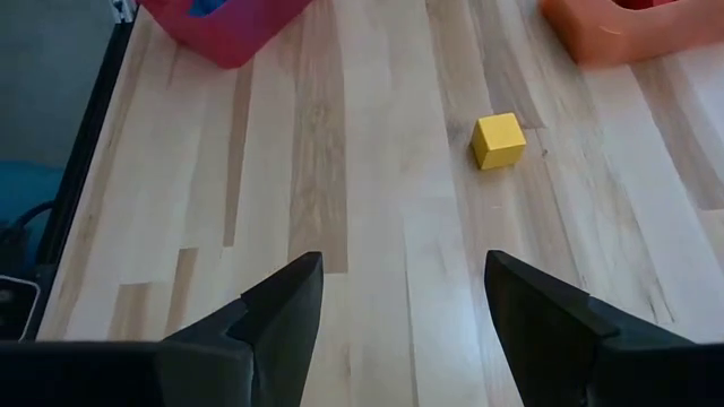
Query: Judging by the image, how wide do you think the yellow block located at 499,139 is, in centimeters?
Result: 3.8 cm
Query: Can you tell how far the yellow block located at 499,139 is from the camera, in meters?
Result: 0.275 m
